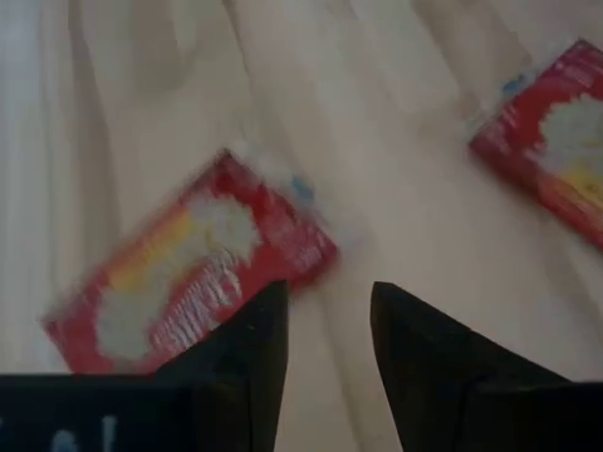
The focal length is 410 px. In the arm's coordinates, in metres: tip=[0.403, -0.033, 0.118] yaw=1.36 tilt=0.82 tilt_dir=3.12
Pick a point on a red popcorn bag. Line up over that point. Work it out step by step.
Red popcorn bag: pixel (588, 137)
Going straight down, the gripper lands at: (363, 362)
Offset right in the picture ≈ 0.134 m
Offset up in the picture ≈ 0.115 m
Picture right, in the arm's axes = (cos(yaw), sin(yaw)) = (cos(1.36), sin(1.36)) = (0.209, 0.978)
Picture up, in the arm's axes = (-sin(yaw), cos(yaw)) = (-0.978, 0.209)
Move = offset right · picture right + offset up · picture up = 0.134 · (0.209, 0.978) + 0.115 · (-0.978, 0.209) = (-0.084, 0.155) m
Goal = tip + move = (0.403, -0.033) + (-0.084, 0.155) = (0.319, 0.122) m
Length of the move = √((-0.084)² + 0.155²) = 0.176 m
Already lined up (within 0.02 m)? 0.176 ≥ 0.02, so no
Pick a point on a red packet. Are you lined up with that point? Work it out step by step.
Red packet: pixel (230, 240)
Going straight down, the gripper lands at: (363, 362)
Offset right in the picture ≈ -0.072 m
Offset up in the picture ≈ 0.069 m
Picture right, in the arm's axes = (cos(yaw), sin(yaw)) = (cos(1.36), sin(1.36)) = (0.209, 0.978)
Picture up, in the arm's axes = (-sin(yaw), cos(yaw)) = (-0.978, 0.209)
Move = offset right · picture right + offset up · picture up = -0.072 · (0.209, 0.978) + 0.069 · (-0.978, 0.209) = (-0.083, -0.056) m
Goal = tip + move = (0.403, -0.033) + (-0.083, -0.056) = (0.320, -0.089) m
Length of the move = √((-0.083)² + (-0.056)²) = 0.100 m
Lined up (within 0.02 m)? 0.100 ≥ 0.02, so no
